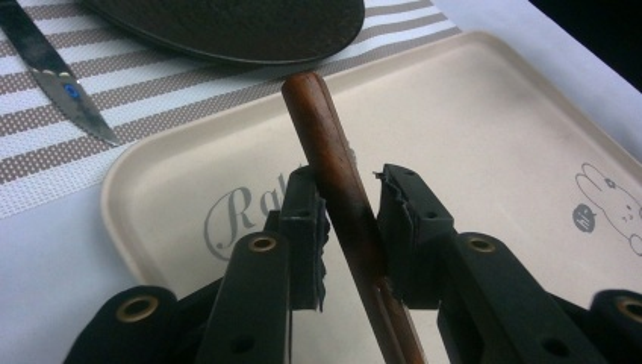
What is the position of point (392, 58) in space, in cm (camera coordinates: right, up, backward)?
(5.4, 9.4, -24.8)

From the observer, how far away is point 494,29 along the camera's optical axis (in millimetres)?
378

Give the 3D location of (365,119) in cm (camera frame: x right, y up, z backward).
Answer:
(2.9, 4.2, -21.8)

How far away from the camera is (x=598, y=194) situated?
27.4cm

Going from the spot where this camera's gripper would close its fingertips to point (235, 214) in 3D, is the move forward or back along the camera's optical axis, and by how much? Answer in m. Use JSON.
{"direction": "forward", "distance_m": 0.039}

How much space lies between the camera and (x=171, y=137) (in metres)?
0.15

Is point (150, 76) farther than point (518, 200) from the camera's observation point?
No

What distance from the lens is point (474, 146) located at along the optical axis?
0.25 meters

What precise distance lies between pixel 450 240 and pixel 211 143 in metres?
0.13

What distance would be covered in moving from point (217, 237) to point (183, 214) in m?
0.02

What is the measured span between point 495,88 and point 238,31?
0.767ft

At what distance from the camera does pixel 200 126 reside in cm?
16.1

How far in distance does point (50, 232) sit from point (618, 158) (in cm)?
43.1

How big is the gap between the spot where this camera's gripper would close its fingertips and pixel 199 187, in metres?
0.08

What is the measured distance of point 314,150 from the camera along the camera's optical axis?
91 millimetres

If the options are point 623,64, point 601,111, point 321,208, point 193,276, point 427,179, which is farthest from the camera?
point 623,64

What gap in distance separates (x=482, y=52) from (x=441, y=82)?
0.10 meters

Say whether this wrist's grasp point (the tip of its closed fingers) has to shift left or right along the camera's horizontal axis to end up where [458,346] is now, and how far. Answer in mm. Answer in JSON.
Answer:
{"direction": "right", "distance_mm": 18}

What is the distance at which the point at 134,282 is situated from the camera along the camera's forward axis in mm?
128

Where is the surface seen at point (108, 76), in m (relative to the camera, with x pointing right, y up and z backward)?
(-0.110, 0.055, -0.169)

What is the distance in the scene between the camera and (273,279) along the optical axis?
6.2 cm

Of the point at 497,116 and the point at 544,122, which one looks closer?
the point at 497,116

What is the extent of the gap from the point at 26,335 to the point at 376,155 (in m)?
0.18

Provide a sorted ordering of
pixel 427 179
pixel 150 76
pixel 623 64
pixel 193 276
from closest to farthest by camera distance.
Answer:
pixel 193 276, pixel 150 76, pixel 427 179, pixel 623 64

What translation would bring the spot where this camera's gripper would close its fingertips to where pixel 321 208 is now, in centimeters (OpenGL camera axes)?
(-0.9, 0.1, 2.7)

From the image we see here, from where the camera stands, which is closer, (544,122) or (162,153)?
(162,153)

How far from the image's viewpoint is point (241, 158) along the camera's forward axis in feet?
0.55
